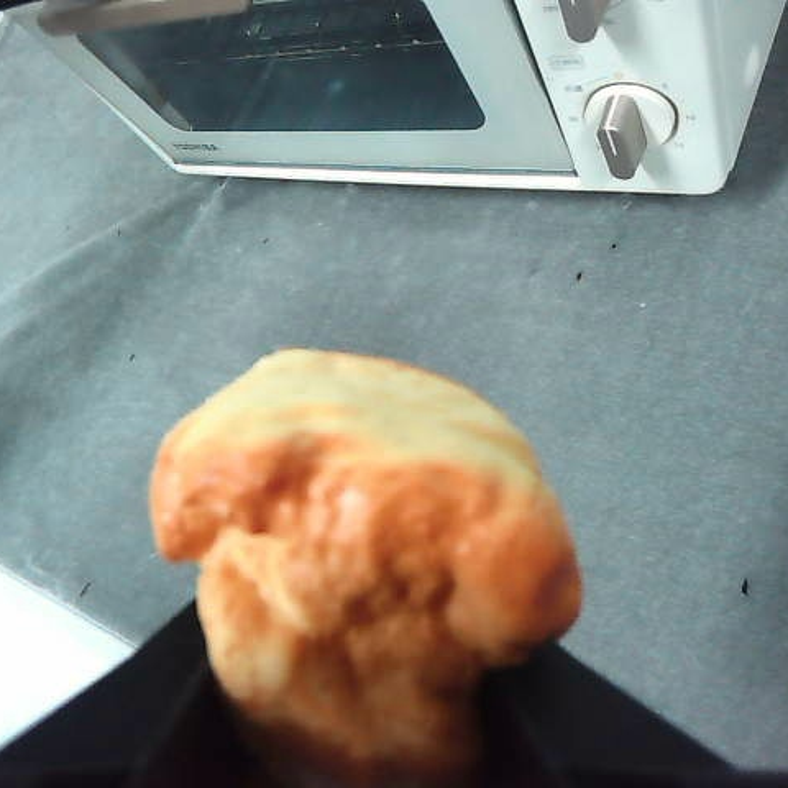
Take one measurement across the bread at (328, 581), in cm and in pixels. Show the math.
Real size ≈ 4.2 cm
Edge pixels: (205, 637), (546, 482)
Size in the image = √((546 − 205)² + (637 − 482)²) = 375 px
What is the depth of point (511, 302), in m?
0.385
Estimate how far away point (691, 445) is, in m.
0.315
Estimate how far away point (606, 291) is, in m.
0.362
